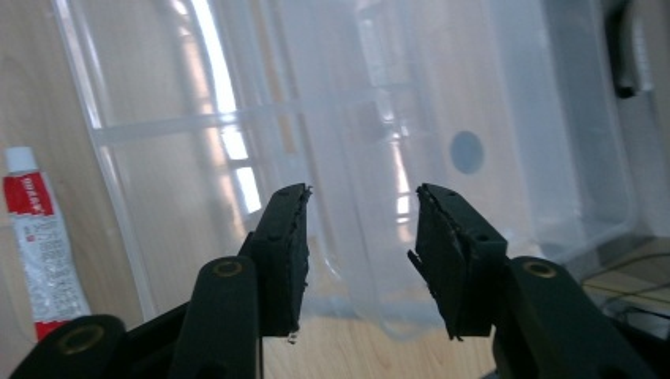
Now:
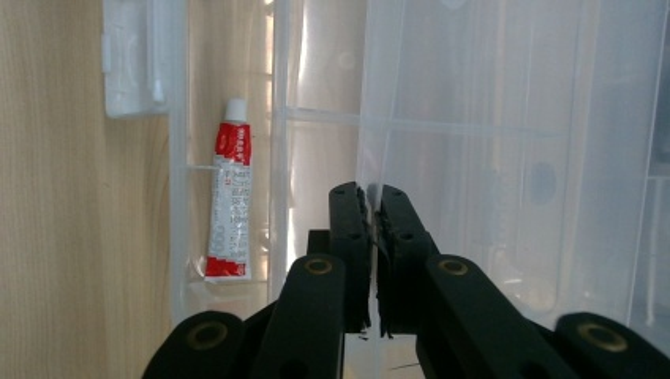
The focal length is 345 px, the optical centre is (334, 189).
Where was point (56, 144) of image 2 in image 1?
out of view
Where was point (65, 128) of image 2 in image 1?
out of view
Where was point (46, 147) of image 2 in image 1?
out of view
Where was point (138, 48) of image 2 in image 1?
out of view
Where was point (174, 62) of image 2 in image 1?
out of view
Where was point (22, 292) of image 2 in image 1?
out of view
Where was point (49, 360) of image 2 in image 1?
out of view
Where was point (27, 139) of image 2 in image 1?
out of view
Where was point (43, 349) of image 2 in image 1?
out of view
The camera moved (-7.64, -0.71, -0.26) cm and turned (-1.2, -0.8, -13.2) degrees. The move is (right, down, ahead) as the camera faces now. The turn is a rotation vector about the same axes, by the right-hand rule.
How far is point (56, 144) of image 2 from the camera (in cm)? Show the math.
In image 1: out of view, so can't triangulate
Depth by eye ≈ 21.7 cm
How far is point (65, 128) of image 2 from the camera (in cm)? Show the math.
In image 1: out of view, so can't triangulate
Depth by eye ≈ 21.9 cm
